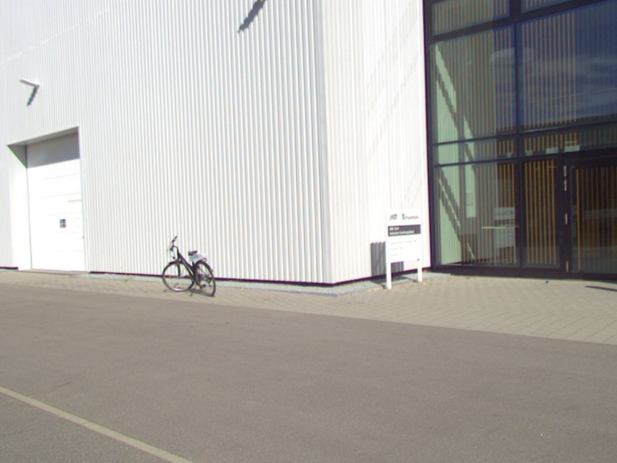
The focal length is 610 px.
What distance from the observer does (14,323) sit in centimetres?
1018

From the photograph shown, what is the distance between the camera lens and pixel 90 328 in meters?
9.12

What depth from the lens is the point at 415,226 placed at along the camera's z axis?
1266cm

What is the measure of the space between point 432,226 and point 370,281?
2.54m

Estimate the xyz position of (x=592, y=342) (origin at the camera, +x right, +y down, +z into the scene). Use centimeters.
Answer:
(307, 117, 680)

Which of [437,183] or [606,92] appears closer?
[606,92]

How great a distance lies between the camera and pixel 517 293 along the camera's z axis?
1087 centimetres

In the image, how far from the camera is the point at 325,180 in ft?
38.5

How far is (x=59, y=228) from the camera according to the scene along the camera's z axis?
19.9 meters

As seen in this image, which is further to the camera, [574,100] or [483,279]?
[483,279]

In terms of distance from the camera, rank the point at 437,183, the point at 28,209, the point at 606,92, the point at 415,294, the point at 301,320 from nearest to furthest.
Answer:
the point at 301,320
the point at 415,294
the point at 606,92
the point at 437,183
the point at 28,209

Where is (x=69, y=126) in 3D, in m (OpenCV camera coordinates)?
(-7.25, -3.09, 17.99)

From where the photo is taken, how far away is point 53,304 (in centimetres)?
1229

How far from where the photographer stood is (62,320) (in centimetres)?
1007

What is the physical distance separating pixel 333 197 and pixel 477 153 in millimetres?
6526

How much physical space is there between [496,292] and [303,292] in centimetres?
350

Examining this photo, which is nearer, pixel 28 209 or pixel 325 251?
pixel 325 251

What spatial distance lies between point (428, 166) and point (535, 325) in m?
7.39

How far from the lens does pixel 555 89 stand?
12687 mm

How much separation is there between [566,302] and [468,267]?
660cm

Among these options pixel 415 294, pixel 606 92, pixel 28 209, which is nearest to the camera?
pixel 415 294

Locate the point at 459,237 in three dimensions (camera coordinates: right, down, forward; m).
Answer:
(3.87, 0.14, 15.88)

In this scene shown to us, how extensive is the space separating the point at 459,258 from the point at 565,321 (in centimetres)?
791
